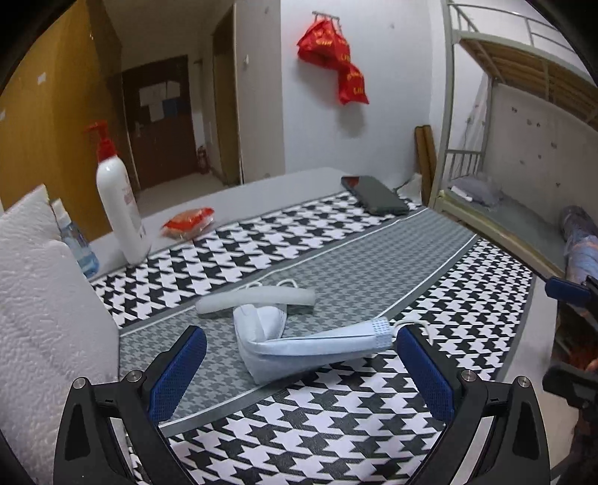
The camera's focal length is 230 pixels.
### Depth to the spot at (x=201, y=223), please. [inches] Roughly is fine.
12 inches or so.

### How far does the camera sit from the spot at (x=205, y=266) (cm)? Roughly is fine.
The depth is 25 centimetres.

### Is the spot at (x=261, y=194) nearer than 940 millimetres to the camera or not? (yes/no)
yes

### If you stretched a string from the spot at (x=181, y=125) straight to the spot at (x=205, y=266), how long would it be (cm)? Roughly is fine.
Just about 364 centimetres.

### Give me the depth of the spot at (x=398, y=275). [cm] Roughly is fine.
Somewhere near 24 centimetres.

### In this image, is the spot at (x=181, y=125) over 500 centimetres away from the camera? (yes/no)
no

